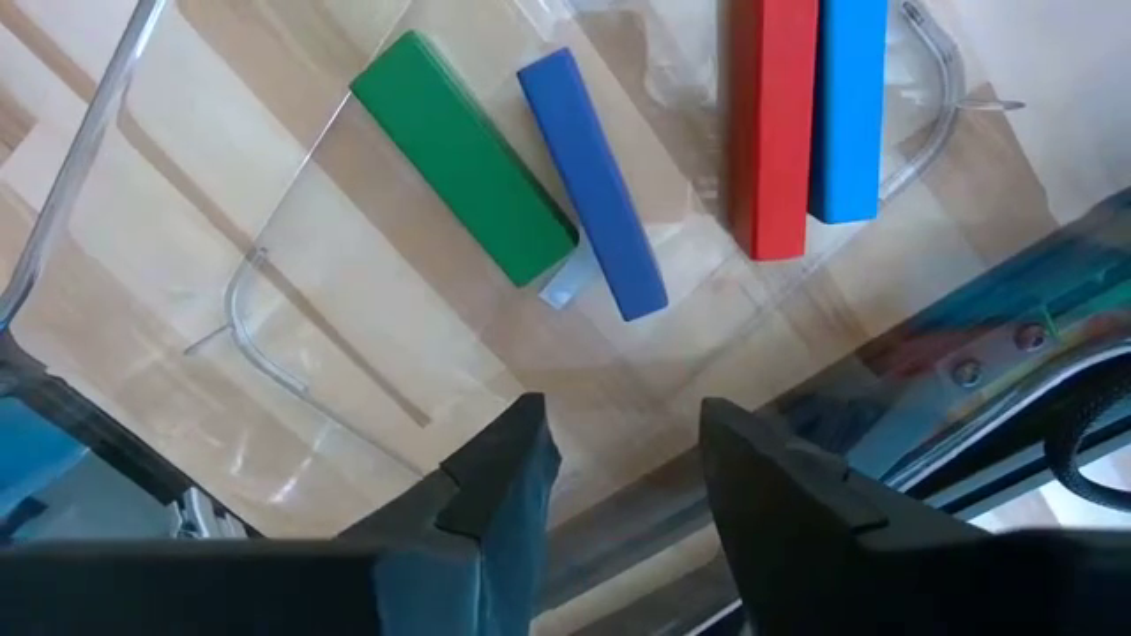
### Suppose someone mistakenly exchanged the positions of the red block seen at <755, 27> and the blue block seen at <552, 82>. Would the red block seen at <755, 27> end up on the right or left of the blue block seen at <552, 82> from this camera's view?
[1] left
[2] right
1

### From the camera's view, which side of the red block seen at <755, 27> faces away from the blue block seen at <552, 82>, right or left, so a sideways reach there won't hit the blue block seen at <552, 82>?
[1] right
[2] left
1

